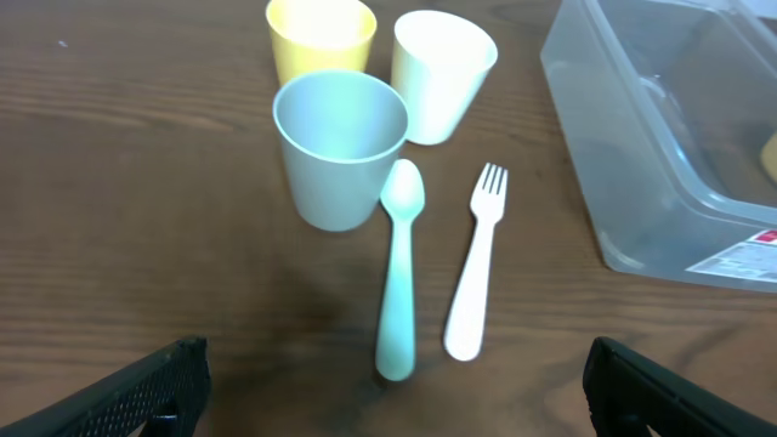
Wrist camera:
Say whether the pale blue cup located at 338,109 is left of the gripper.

Yes.

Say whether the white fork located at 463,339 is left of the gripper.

No.

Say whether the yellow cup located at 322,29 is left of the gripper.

Yes.

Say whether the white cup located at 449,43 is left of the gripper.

No.

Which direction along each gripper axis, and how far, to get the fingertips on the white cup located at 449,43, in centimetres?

4.6 right, 6.1 up, 26.9 forward

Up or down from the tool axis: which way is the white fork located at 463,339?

down

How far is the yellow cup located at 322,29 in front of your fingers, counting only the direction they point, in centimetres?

26.7

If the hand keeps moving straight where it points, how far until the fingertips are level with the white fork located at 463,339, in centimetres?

11.3

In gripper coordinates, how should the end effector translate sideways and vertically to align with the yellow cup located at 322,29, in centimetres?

5.3 left, 7.0 up

